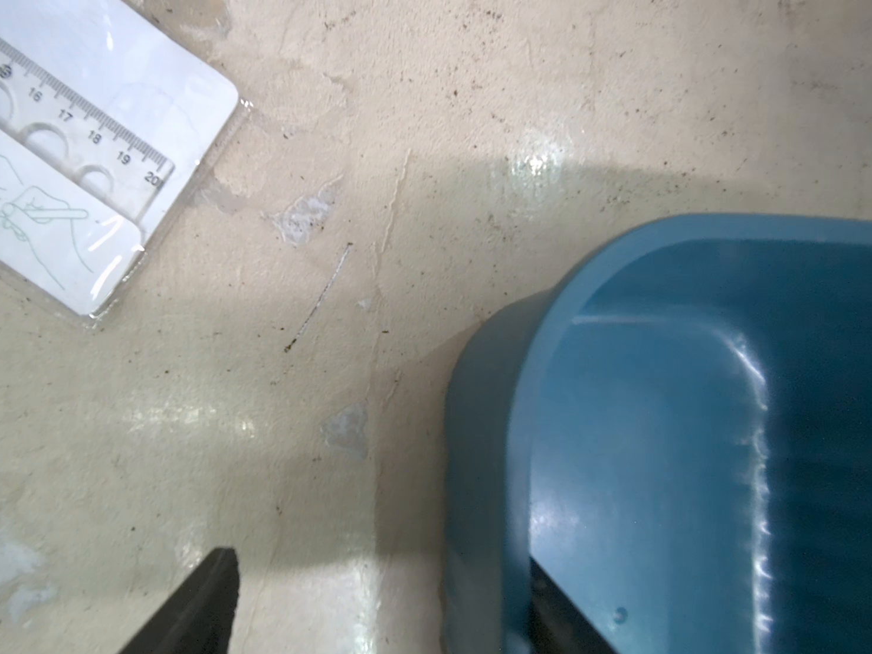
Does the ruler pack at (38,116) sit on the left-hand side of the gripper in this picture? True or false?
true
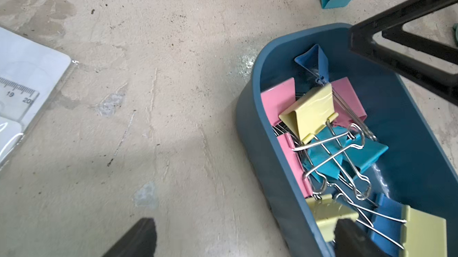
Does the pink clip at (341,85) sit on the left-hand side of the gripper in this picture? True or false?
false
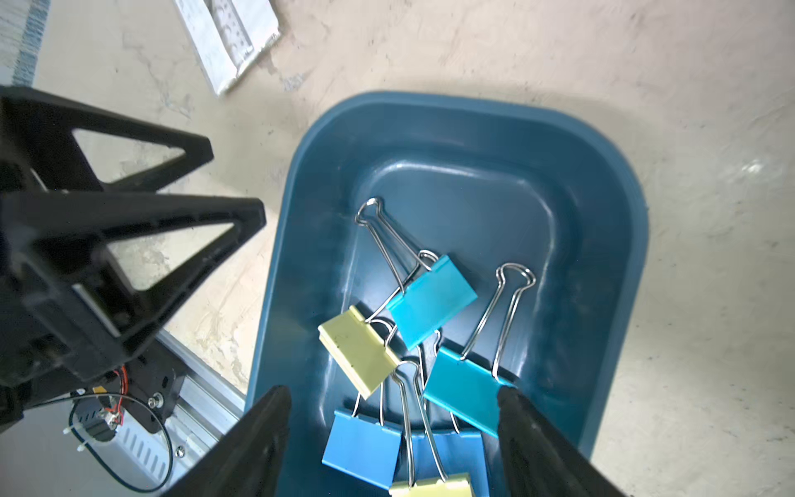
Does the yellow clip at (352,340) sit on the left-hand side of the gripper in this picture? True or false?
true
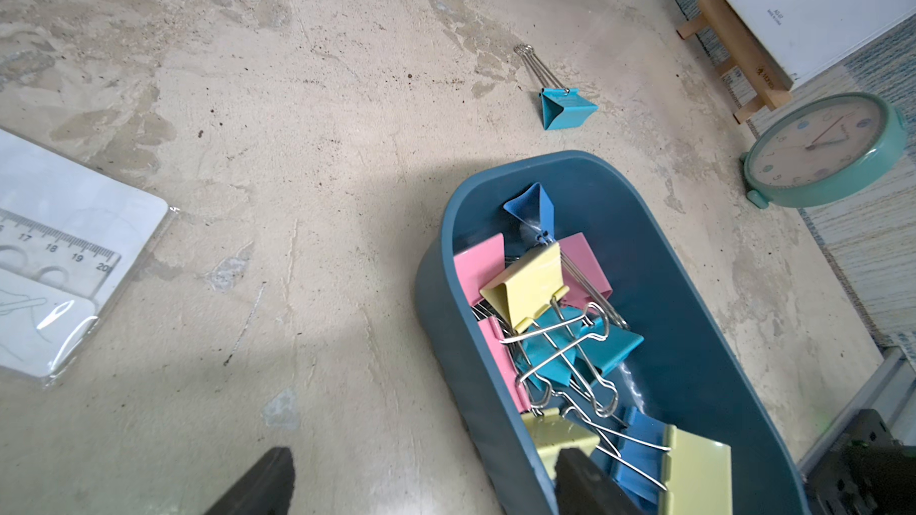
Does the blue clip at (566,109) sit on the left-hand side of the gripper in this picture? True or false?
false
